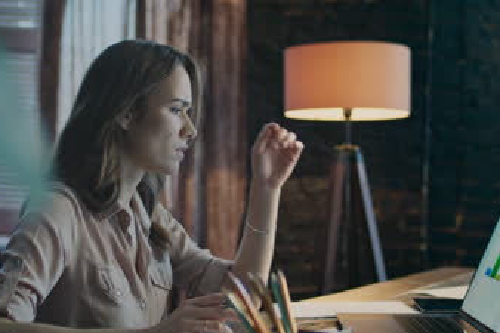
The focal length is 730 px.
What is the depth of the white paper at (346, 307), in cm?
146.5
